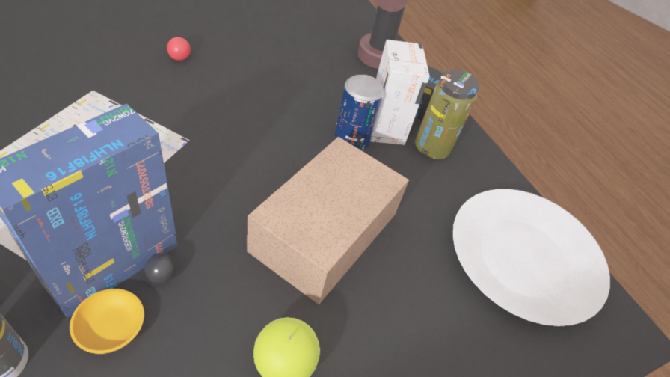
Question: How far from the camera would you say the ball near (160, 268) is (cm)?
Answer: 62.0

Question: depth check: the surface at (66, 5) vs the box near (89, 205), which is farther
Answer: surface at (66, 5)

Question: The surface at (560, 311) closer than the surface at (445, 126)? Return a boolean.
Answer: true

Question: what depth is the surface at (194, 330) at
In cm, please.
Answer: 61.2

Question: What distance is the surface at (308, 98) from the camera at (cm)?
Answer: 93.6

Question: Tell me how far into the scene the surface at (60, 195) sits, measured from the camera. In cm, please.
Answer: 47.2

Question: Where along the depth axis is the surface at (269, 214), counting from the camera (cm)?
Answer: 63.8

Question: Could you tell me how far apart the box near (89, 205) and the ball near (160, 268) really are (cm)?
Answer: 14.3

